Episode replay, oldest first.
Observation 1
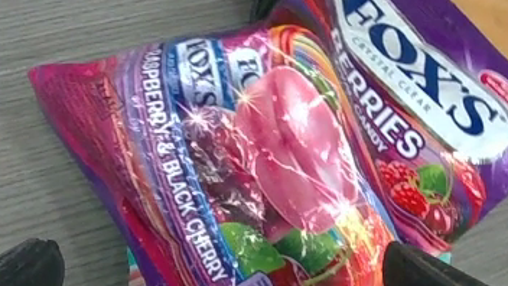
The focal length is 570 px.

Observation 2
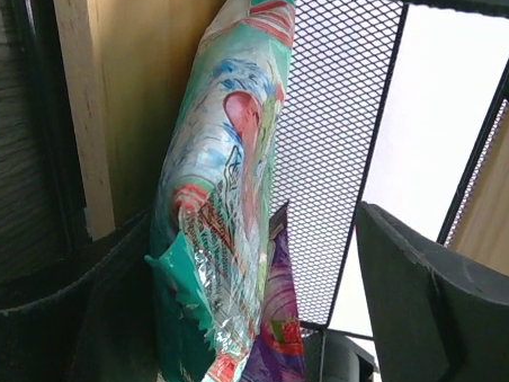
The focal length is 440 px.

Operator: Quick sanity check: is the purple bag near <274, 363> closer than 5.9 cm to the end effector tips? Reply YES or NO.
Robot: NO.
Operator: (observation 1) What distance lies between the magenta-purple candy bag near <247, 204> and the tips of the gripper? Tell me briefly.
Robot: 2.9 cm.
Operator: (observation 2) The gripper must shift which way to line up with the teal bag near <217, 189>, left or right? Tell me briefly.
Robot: Confirmed: left.
